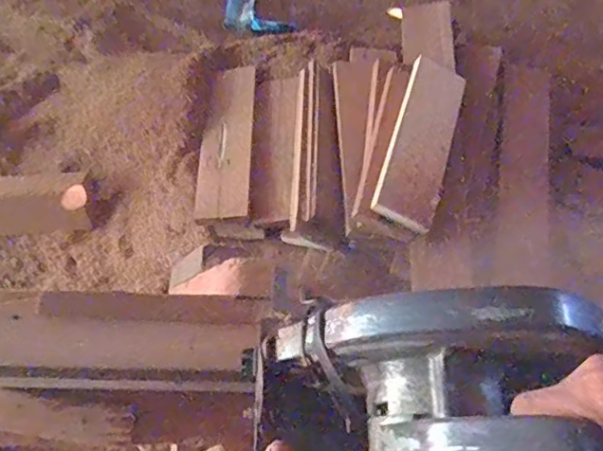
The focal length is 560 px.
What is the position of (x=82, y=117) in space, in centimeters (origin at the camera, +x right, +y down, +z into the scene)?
(-54.3, -27.0, 139.8)

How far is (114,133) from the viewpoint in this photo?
4.392 feet

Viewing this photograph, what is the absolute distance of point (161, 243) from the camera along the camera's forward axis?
1.24 m

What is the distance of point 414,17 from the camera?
1.38 metres

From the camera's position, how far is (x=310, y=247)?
1162mm

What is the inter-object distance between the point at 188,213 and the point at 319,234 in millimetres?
300

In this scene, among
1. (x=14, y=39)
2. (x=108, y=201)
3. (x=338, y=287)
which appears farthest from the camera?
(x=14, y=39)

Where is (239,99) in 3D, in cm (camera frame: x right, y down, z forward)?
(-14.6, -29.5, 132.2)

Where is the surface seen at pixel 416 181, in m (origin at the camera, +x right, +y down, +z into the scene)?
(0.217, -0.083, 1.060)

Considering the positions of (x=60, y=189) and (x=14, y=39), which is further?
(x=14, y=39)

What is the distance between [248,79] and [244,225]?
15.25 inches

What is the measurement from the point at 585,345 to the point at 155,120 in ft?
3.72

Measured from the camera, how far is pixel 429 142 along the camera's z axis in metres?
1.11

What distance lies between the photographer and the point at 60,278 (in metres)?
1.31

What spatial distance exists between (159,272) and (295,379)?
87.7 centimetres

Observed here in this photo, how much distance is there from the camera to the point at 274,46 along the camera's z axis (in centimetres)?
138.1

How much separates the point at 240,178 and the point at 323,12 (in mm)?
1051

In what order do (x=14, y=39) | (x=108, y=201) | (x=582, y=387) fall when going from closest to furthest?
(x=582, y=387) → (x=108, y=201) → (x=14, y=39)

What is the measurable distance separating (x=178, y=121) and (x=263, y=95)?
20.5 cm

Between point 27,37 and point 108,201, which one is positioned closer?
point 108,201

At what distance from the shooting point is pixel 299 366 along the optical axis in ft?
1.35

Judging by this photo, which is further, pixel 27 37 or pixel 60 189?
pixel 27 37

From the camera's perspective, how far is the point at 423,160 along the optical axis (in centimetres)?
108.2
